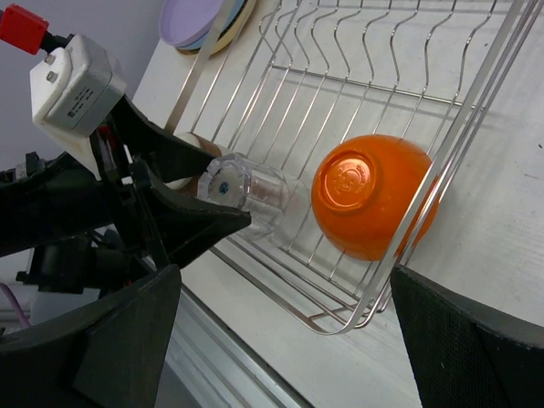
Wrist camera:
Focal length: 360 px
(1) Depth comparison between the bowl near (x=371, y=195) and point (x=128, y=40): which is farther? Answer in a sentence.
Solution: That would be point (x=128, y=40).
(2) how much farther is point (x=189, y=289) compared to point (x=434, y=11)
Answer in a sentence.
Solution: Point (x=189, y=289) is 127mm farther back.
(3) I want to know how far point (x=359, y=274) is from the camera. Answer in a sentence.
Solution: The depth is 342mm.
